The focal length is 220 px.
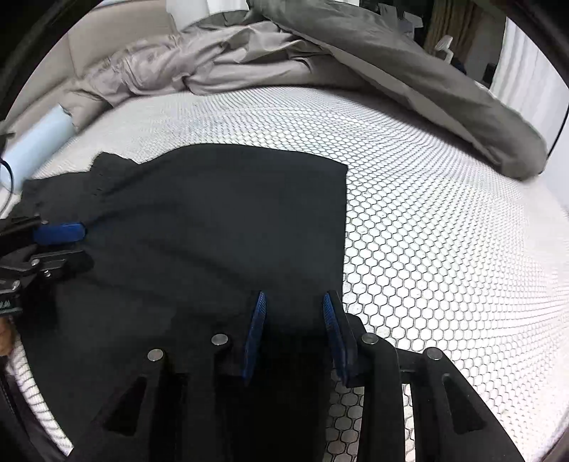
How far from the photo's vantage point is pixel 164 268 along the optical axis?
0.479 ft

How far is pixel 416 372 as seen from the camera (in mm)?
65

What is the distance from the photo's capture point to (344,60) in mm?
356

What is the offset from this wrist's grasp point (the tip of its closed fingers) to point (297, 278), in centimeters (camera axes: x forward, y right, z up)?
(1.9, 0.3, 1.0)

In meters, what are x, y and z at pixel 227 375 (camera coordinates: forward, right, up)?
(0.066, -0.023, -0.049)

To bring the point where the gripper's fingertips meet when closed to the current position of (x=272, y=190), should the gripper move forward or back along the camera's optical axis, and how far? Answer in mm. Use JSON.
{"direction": "forward", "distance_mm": 68}

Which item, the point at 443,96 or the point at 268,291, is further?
the point at 443,96

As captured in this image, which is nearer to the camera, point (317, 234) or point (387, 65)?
point (317, 234)

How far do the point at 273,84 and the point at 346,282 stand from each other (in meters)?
0.542

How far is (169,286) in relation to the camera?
5.47 inches

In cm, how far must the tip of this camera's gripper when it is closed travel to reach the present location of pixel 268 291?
2.1

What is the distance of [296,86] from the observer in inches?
18.28

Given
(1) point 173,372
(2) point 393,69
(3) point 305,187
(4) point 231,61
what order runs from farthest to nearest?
(4) point 231,61
(2) point 393,69
(3) point 305,187
(1) point 173,372

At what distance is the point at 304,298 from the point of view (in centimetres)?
13.9

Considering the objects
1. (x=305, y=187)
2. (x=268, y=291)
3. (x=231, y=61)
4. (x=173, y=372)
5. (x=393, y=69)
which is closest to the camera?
(x=173, y=372)

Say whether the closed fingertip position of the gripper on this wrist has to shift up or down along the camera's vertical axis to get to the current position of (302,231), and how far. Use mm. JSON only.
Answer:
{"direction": "up", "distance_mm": 43}

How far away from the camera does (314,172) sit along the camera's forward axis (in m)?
0.219

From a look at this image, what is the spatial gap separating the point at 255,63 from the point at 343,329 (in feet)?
2.035

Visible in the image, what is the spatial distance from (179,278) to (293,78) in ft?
1.793

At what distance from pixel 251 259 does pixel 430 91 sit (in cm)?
43.3

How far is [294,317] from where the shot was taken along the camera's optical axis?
129 mm

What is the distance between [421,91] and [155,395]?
1.671 ft

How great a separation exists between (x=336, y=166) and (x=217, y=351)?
0.691 ft

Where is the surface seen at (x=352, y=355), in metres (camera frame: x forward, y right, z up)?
(0.075, 0.024, -0.045)

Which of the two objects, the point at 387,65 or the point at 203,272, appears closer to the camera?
the point at 203,272

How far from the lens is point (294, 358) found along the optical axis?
11.3 cm

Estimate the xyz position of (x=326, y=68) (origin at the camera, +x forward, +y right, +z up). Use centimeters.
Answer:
(42.4, 9.1, 43.5)
